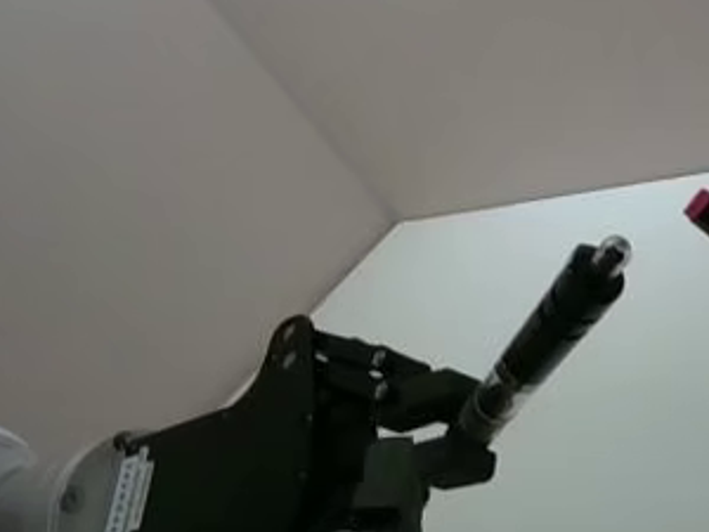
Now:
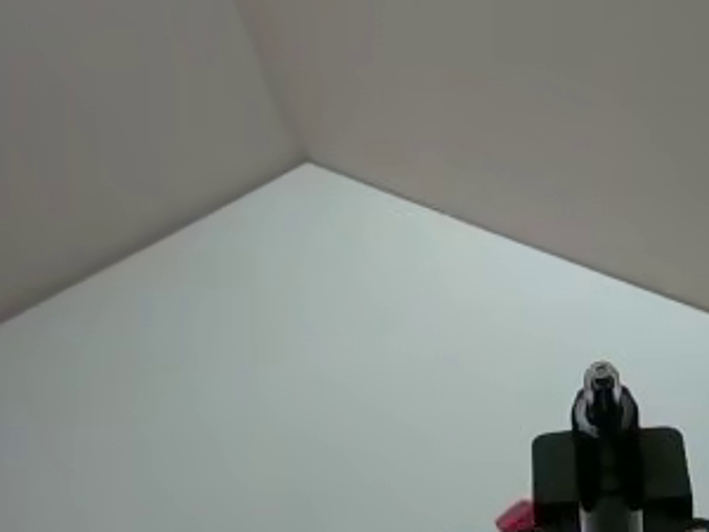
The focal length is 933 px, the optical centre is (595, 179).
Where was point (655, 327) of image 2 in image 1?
out of view
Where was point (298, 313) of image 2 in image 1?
[440, 316]
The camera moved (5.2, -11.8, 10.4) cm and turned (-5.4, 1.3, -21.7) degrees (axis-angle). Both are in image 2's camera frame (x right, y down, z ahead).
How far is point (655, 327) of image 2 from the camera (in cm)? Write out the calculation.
Same point in image 1: out of view, so can't triangulate
Depth by eye ≈ 60.1 cm
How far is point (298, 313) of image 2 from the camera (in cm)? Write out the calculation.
Same point in image 1: (440, 316)
Lens distortion: small
Corrected for the turn = (440, 316) rotated by (5.4, -1.3, 21.7) degrees = (396, 159)
Disparity in y = 159 - 313 = -154 px
Pixels from centre = 159 - 179 = -20 px
Depth = (focal length × move down - pixels from centre × move ahead) / disparity = (933 × (-11.8) - (-20) × 10.4) / (-154) = (-11009.4 - (-208)) / (-154) = -10801.4 / (-154) = 70.1 cm
